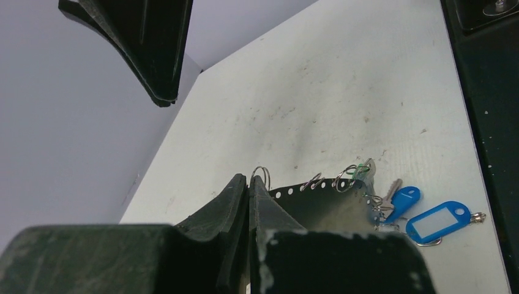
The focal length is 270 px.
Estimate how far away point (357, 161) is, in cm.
30.3
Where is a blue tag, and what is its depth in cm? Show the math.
Location: (447, 217)
Opposite edges: (431, 209), (444, 235)
Size in pixels = √((444 - 431)² + (235 - 209)²) = 29 px
Real size ≈ 2.2 cm
Depth = focal length × real size / size in pixels = 270 × 2.2 / 29 = 20.5 cm
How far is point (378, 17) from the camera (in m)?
0.435
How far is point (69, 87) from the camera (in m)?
0.660
